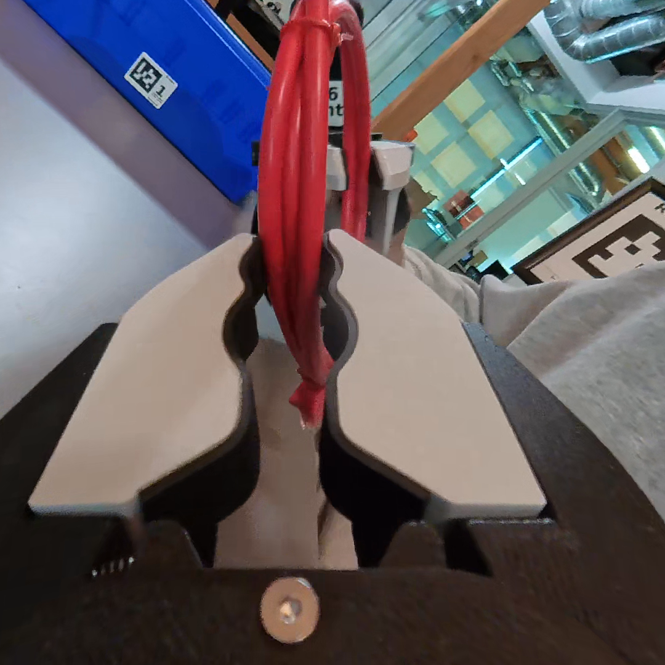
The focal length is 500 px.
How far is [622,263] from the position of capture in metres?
0.88

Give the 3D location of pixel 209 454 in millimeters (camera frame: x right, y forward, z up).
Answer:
(-18, 71, -16)

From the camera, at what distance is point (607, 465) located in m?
0.07

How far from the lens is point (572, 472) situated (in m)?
0.07

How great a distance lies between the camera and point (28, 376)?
166mm

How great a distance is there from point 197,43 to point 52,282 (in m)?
0.30

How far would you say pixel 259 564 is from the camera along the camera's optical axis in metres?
0.20

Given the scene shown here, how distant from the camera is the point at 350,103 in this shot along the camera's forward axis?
18.8cm

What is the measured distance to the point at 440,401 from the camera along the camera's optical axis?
0.266 ft

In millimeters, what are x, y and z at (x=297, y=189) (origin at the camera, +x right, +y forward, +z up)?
(-9, 113, 34)

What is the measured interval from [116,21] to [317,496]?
41.0 centimetres

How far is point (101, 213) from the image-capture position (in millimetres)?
270

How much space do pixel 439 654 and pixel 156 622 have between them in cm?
2.7

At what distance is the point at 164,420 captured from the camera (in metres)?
0.07

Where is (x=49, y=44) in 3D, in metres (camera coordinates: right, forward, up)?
(-0.233, 0.363, 0.236)
